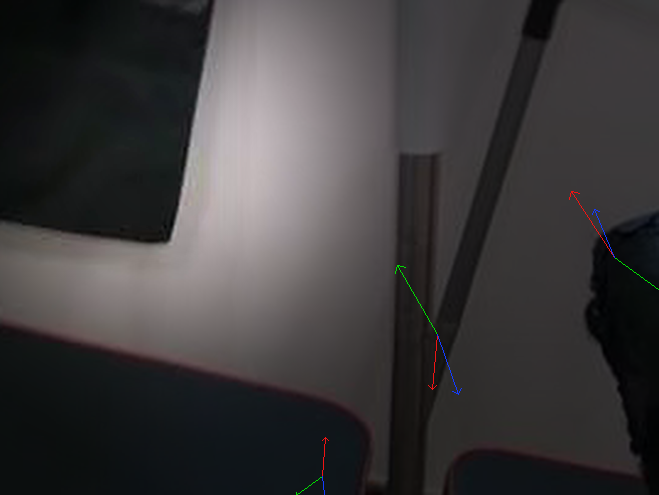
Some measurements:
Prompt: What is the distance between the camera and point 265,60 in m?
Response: 0.958

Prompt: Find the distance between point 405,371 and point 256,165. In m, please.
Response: 0.516

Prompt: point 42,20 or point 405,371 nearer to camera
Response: point 405,371

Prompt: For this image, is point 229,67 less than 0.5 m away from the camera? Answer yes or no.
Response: No.

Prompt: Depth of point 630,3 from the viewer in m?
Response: 0.907

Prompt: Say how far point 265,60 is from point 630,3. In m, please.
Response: 0.330

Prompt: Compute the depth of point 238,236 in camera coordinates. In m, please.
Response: 1.066

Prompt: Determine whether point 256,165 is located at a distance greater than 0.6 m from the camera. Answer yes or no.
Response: Yes.

